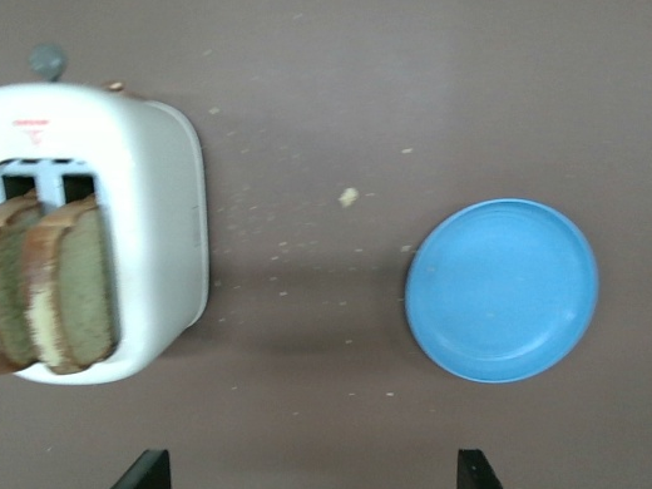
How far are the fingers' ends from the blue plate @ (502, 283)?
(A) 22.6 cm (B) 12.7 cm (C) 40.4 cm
C
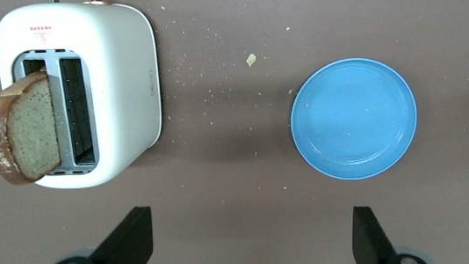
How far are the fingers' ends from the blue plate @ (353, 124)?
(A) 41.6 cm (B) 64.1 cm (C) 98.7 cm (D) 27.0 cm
A
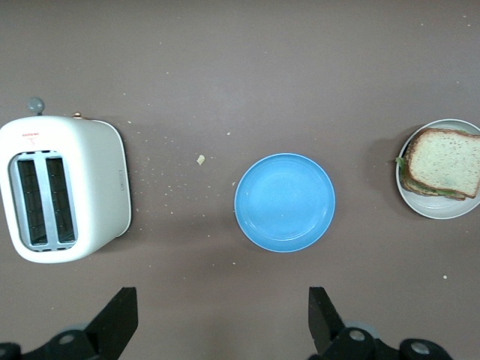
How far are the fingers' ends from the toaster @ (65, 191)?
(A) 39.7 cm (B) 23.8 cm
A
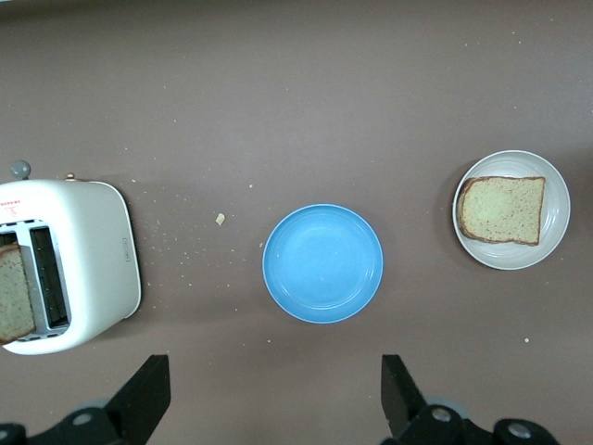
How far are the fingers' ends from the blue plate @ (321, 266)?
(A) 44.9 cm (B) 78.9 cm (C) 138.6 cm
A
